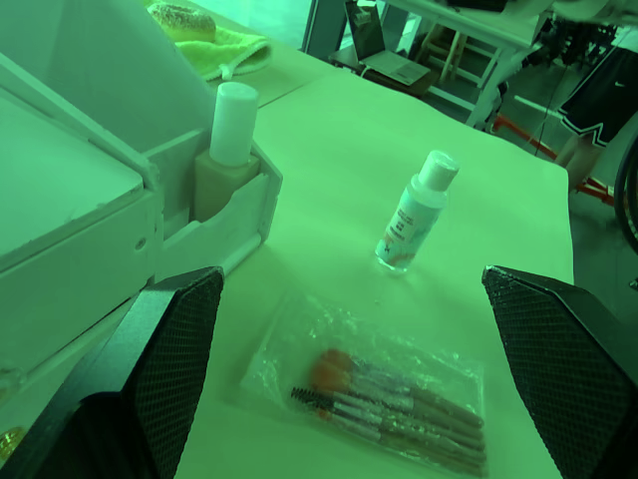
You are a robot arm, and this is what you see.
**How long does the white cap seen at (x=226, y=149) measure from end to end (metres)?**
Approximately 0.048 m

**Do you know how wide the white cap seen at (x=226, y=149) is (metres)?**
Approximately 0.023 m

